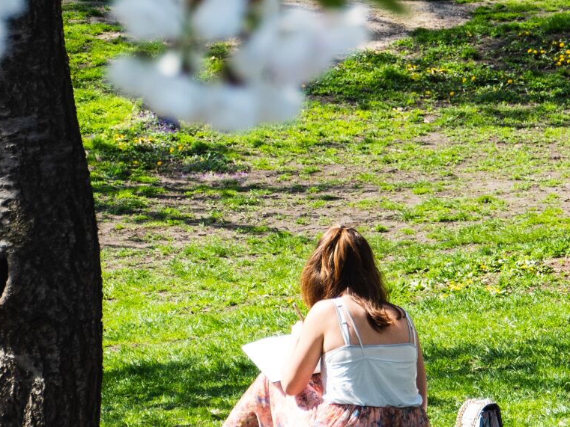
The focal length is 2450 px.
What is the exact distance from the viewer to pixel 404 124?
27.9m

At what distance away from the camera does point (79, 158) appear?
6783mm

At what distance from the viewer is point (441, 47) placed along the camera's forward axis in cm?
3114

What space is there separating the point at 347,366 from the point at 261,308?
26.9 ft

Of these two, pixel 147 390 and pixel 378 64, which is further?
pixel 378 64

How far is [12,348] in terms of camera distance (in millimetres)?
6767

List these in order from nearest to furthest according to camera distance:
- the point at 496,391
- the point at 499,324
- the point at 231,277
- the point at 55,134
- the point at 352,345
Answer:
the point at 55,134 → the point at 352,345 → the point at 496,391 → the point at 499,324 → the point at 231,277

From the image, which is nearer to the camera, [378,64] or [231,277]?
[231,277]

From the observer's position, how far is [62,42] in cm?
682

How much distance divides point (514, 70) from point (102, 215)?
8.07 m

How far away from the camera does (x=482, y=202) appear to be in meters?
23.3

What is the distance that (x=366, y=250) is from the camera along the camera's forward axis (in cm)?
1035

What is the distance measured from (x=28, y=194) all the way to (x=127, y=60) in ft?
15.2

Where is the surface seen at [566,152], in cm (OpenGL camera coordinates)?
(297, 64, -2595)

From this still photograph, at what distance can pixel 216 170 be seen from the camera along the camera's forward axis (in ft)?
84.8

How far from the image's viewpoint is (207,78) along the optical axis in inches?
90.5

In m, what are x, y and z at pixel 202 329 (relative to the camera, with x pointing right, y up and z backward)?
(-0.58, -0.82, -17.33)

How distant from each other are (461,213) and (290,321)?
576 centimetres

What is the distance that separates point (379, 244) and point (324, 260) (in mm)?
10887

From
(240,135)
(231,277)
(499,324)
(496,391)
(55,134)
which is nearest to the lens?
(55,134)

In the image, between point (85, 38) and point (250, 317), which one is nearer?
point (250, 317)

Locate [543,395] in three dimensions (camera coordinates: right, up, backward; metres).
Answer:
(1.41, -1.00, -13.50)

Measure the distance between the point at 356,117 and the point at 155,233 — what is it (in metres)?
6.43
